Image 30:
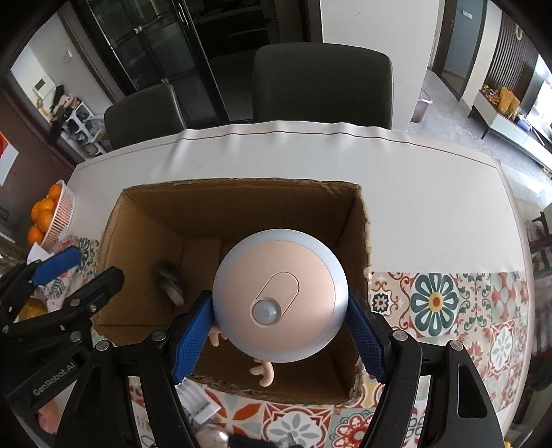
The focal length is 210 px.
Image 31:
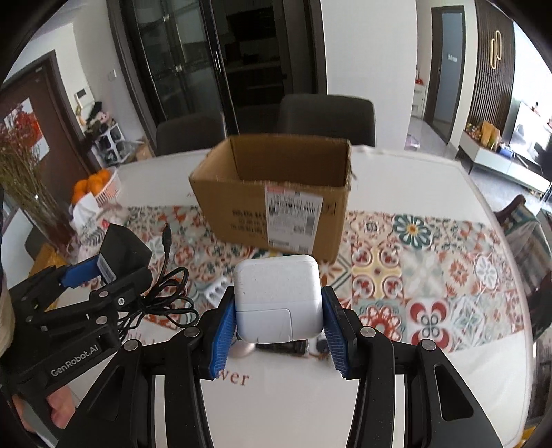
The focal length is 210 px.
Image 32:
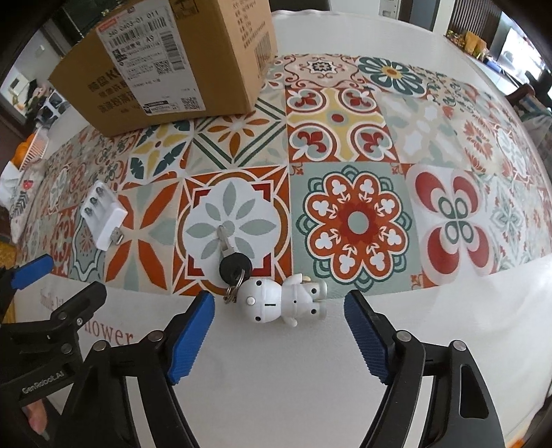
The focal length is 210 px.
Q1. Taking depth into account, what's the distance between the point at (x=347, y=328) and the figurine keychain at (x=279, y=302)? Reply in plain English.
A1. I'd say 5 cm.

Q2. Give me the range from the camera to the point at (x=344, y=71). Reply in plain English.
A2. It's 19 cm away.

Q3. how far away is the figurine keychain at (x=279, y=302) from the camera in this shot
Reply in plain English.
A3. 11 cm.

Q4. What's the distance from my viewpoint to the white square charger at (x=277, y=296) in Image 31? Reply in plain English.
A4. That's 10 cm.

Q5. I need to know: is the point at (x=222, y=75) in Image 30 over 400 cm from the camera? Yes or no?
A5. no

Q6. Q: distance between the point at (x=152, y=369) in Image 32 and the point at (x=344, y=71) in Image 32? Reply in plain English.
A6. Close to 30 cm.

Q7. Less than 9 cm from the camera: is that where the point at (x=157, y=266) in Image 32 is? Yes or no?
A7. no

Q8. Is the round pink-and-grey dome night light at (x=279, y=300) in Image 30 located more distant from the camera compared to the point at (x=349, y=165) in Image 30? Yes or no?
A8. no

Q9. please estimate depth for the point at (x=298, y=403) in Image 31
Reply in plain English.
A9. 22 cm or so.

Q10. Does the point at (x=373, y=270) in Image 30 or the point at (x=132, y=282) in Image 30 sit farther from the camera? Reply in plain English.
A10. The point at (x=373, y=270) in Image 30 sits farther back.

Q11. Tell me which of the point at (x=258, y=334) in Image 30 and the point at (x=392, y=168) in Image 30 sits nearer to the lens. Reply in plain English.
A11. The point at (x=258, y=334) in Image 30, I think.

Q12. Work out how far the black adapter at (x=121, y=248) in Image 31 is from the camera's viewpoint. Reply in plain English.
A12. About 13 cm.

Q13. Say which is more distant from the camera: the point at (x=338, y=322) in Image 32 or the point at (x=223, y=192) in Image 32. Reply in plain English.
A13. The point at (x=223, y=192) in Image 32.

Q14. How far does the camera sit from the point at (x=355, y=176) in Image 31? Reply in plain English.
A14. About 50 cm.

